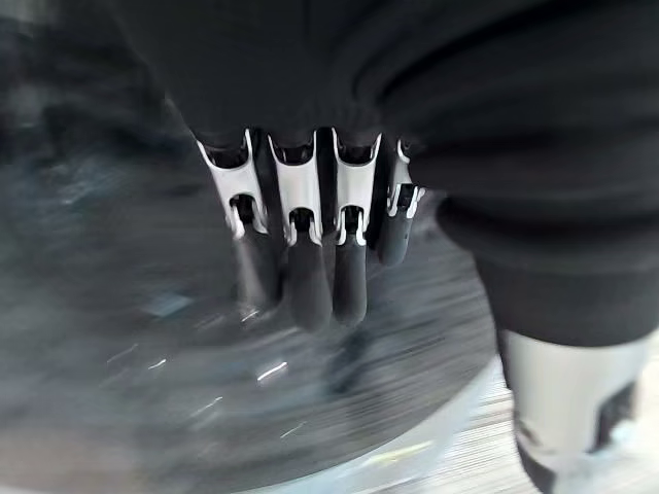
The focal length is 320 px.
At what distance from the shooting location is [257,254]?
126 millimetres

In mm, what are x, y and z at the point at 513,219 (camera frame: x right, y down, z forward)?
(39, -10, 72)

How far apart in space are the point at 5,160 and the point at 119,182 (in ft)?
0.119

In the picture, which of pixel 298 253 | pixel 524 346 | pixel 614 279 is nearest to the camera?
pixel 614 279

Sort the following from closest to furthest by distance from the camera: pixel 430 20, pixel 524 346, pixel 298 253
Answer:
pixel 430 20 → pixel 524 346 → pixel 298 253

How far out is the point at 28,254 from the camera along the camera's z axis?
13.1 centimetres

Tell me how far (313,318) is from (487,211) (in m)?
0.100

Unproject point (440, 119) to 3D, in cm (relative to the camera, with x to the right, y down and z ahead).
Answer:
(2.1, -3.0, 6.6)

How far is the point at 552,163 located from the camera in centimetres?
5.6

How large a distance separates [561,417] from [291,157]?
107mm

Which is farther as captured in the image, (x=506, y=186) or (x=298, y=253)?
(x=298, y=253)

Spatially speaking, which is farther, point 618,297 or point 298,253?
point 298,253

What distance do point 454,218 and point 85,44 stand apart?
0.134 meters

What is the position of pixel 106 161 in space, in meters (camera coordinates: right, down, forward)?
(-0.083, -0.038, 0.115)

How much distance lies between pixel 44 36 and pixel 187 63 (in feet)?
0.248

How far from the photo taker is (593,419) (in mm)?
87

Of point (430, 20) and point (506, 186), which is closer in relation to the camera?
point (430, 20)

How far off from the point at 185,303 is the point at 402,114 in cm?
14.3

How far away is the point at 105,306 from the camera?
6.15 inches

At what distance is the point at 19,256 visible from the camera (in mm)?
130

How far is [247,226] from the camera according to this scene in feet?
0.389

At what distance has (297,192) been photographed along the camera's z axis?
0.101 meters

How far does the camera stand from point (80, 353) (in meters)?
0.167
